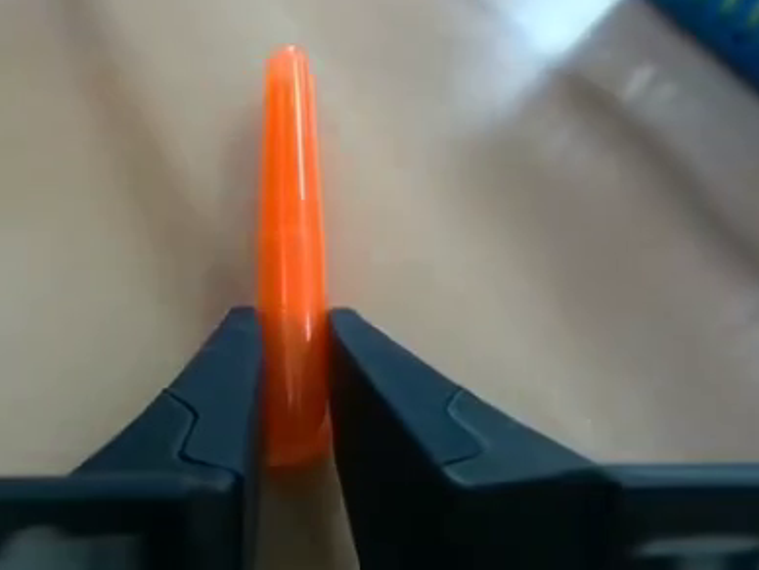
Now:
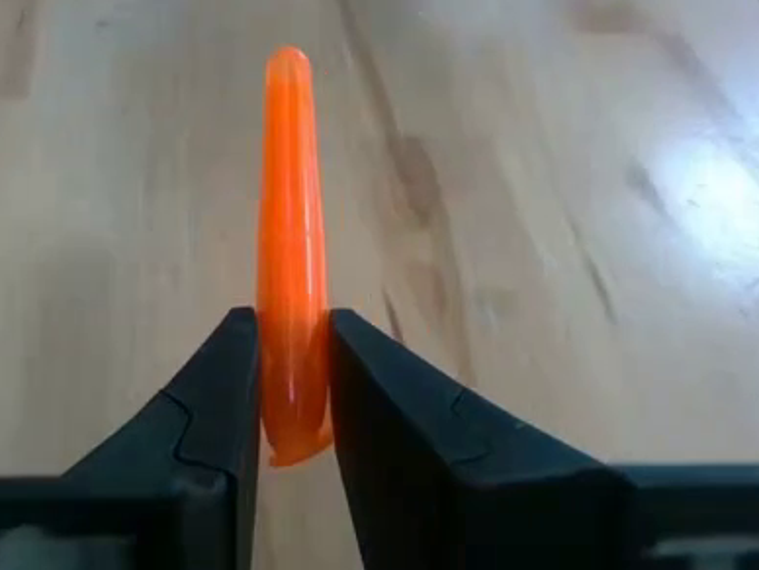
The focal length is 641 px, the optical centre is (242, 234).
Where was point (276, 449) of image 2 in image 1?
moved
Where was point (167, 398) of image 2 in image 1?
on the gripper
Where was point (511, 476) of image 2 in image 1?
on the gripper
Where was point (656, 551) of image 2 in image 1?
on the gripper
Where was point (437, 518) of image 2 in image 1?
on the gripper
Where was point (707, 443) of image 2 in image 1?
out of view
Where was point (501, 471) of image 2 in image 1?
on the gripper
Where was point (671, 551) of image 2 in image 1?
on the gripper
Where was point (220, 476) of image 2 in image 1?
on the gripper
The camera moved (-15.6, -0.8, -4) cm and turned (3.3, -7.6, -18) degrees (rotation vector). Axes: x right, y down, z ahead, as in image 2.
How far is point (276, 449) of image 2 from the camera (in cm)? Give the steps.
Same point in image 1: it moved, so can't triangulate
Estimated depth ≈ 10.2 cm
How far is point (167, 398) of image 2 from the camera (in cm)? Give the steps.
Same point in image 1: it moves with the camera, so can't triangulate
Estimated depth ≈ 7.2 cm
